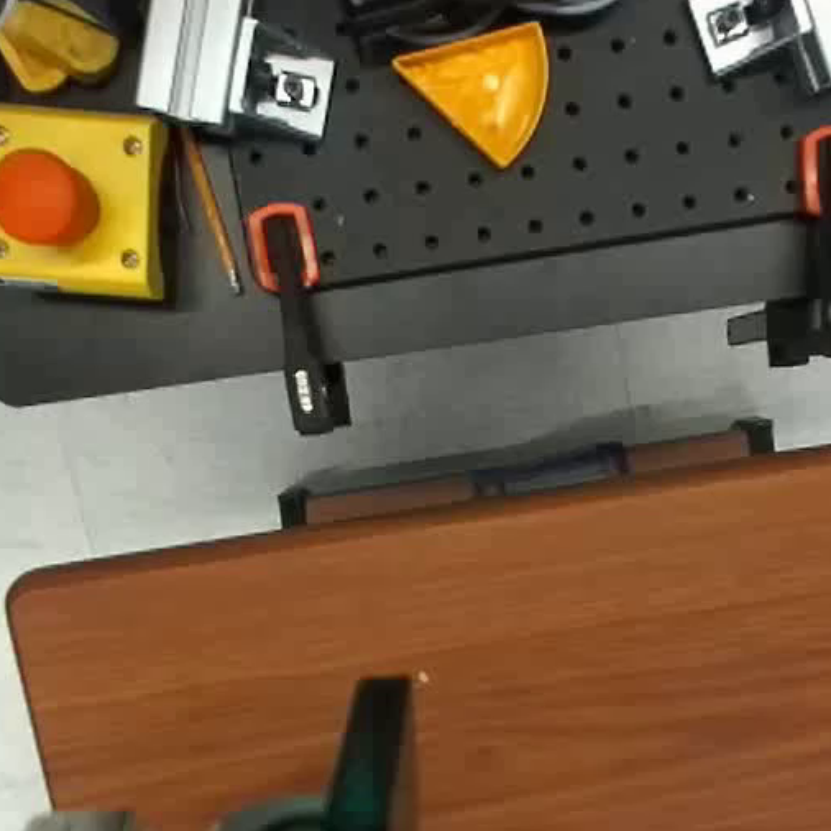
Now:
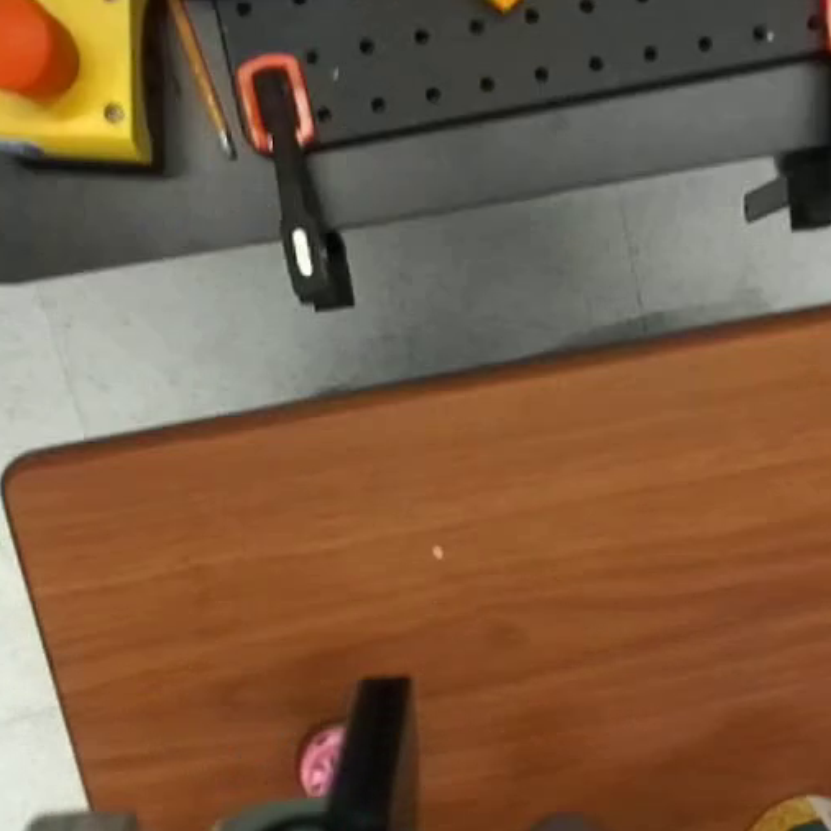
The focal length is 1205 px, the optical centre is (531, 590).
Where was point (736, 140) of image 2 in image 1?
[716, 290]
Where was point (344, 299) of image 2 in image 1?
[340, 421]
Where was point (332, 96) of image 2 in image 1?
[337, 240]
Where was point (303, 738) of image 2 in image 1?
out of view
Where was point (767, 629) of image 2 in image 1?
[738, 754]
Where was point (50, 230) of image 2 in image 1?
[62, 355]
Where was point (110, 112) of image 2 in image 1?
[127, 258]
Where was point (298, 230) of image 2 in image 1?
[300, 370]
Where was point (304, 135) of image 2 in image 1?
[309, 277]
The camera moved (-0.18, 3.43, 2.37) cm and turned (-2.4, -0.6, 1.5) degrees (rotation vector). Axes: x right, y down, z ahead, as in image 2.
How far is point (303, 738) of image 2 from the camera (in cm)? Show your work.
Match in image 1: out of view, so can't triangulate
Estimated depth: about 57.8 cm
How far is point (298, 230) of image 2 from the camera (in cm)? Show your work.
Match in image 1: (300, 370)
Lens distortion: small
Without the rotation = (300, 370) rotated by (2.4, 0.6, -1.5) degrees = (305, 324)
Parallax in y = 324 - 230 = 94 px
Pixels from centre = 324 - 590 = -266 px
Depth = (focal length * move down - pixels from centre * move ahead) / parallax = (1205 * 3.43 - (-266) * 2.37) / 94 = (4133.15 - (-630.42)) / 94 = 4763.57 / 94 = 50.7 cm
